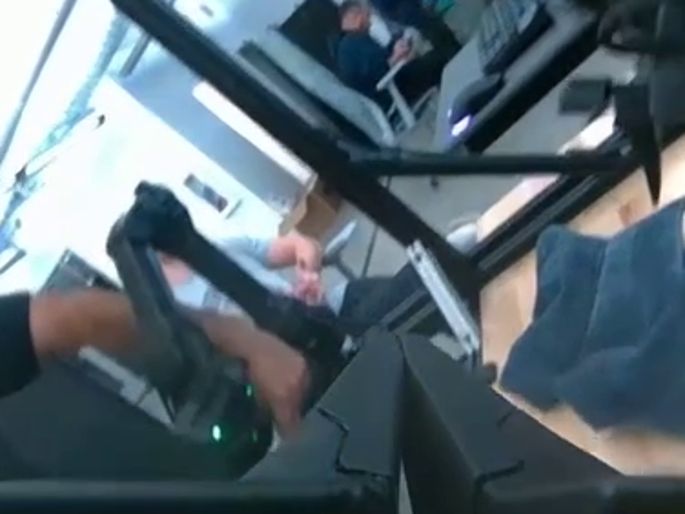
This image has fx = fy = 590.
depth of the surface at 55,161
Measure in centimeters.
About 480.8 centimeters.
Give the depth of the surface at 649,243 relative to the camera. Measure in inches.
The surface at 649,243 sits about 17.5 inches away.
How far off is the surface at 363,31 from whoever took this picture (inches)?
Maybe 154.8 inches.
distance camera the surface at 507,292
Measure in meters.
It's roughly 0.704 meters from the lens.
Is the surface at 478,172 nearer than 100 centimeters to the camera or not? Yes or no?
yes
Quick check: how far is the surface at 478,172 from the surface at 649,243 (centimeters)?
Straight line: 26.4 centimeters.
